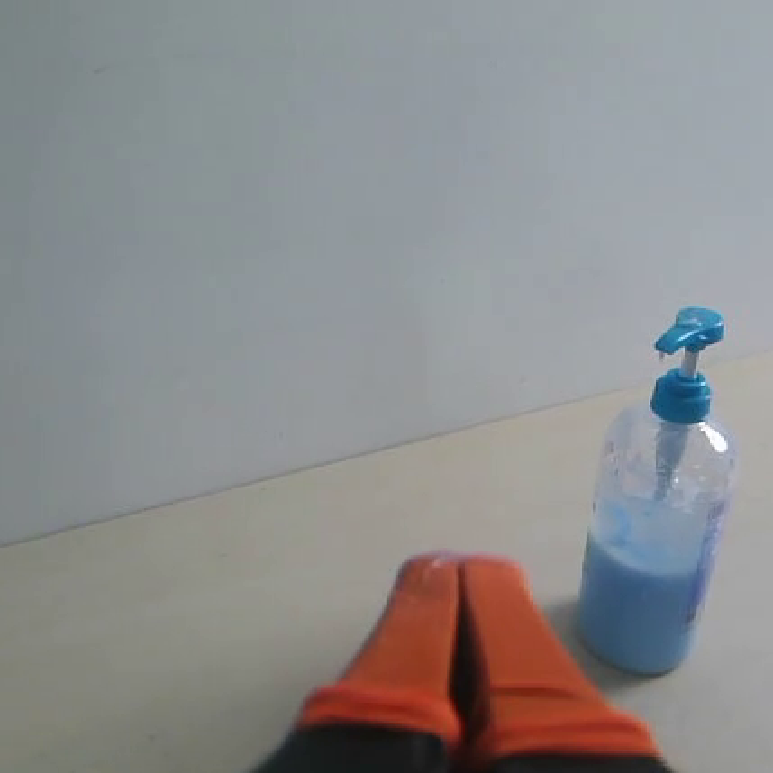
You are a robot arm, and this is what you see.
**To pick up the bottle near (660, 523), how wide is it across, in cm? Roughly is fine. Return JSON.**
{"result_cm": 8}

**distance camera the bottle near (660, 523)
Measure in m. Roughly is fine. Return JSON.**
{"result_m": 0.55}

